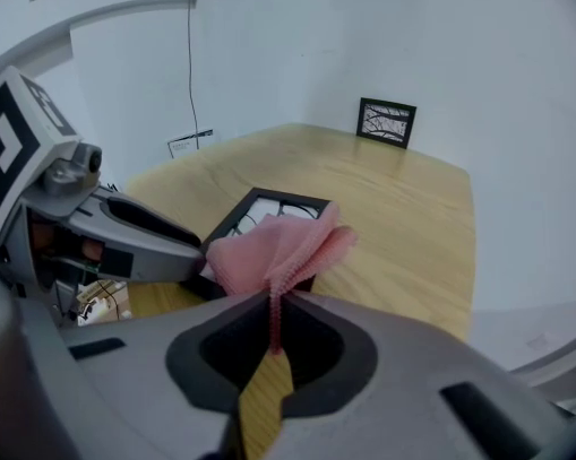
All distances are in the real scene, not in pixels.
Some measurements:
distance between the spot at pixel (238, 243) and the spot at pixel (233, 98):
38.1 inches
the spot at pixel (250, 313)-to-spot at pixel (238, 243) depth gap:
2.2 inches
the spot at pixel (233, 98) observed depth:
28.9 inches
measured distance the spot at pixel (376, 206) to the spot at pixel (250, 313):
8.1 inches
